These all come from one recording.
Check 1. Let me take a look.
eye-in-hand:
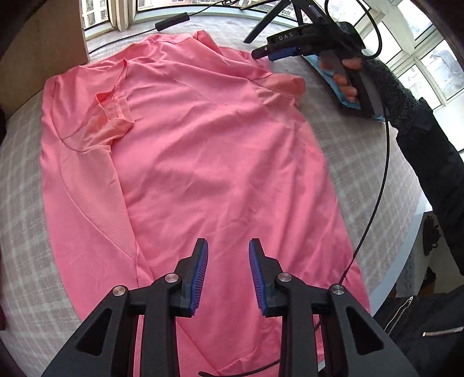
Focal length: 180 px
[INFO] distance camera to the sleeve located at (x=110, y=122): 6.0 inches
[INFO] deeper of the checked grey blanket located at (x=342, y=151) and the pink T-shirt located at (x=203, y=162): The checked grey blanket
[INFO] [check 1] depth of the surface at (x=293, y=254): 6.6 inches
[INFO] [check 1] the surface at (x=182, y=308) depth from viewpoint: 2.5 inches
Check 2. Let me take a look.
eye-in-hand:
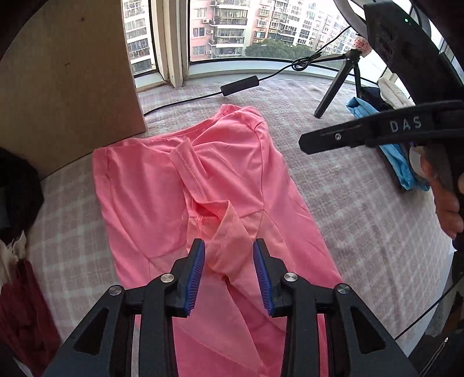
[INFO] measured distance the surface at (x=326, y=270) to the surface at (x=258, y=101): 11.9 inches
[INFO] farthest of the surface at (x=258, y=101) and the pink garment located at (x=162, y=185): The surface at (x=258, y=101)
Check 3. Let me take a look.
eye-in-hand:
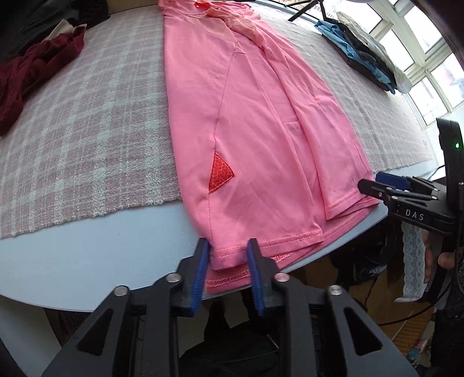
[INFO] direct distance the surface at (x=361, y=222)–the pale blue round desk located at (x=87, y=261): 11.3 inches
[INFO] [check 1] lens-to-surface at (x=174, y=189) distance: 5.8 inches
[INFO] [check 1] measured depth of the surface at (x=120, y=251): 4.8 inches
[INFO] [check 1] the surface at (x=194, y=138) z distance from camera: 6.6 inches
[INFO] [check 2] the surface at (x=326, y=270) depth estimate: 6.6 inches
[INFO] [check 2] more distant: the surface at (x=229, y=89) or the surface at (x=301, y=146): The surface at (x=229, y=89)
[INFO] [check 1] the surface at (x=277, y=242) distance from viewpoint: 6.5 inches
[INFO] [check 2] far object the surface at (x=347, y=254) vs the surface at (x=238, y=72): The surface at (x=238, y=72)
